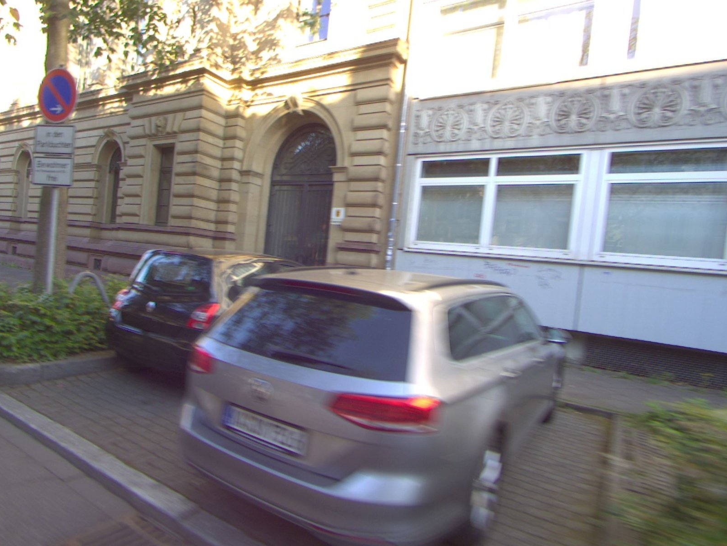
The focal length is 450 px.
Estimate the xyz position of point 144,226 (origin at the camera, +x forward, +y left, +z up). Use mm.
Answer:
(12229, 6103, 1234)

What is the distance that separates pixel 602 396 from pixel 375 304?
5019mm

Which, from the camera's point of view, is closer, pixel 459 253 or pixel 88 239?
pixel 459 253

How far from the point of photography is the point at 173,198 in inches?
461

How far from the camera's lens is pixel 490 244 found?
8.70 metres

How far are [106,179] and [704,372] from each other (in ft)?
53.3

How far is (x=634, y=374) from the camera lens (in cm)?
754

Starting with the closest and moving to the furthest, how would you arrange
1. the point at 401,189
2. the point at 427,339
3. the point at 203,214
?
the point at 427,339, the point at 401,189, the point at 203,214

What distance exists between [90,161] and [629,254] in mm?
15290

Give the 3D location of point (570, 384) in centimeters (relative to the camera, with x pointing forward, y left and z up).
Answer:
(655, -296, -154)

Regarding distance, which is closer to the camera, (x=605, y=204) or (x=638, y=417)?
(x=638, y=417)

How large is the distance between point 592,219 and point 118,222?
41.8ft

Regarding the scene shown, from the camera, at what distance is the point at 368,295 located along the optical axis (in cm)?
231

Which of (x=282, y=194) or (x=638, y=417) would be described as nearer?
(x=638, y=417)

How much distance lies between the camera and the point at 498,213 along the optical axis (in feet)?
28.9

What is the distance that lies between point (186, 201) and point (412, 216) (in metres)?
5.95

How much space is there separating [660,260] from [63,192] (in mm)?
8681

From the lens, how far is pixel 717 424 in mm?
4430

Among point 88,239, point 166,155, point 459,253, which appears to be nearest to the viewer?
point 459,253

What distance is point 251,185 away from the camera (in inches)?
462

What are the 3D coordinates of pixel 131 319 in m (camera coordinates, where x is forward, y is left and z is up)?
(4.56, 2.43, -0.47)

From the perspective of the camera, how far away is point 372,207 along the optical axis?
967 cm

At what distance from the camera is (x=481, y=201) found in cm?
909
